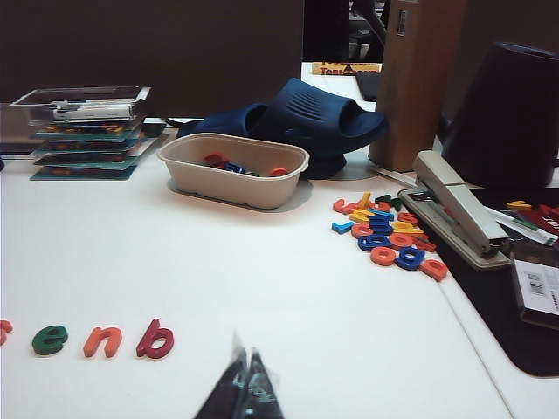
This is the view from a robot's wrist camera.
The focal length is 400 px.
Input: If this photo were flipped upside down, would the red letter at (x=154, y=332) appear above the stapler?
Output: yes
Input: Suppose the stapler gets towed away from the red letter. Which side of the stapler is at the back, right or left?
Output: left
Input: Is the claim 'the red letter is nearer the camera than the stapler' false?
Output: no
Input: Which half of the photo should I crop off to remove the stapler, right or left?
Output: right
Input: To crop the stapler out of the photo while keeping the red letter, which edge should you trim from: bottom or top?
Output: top
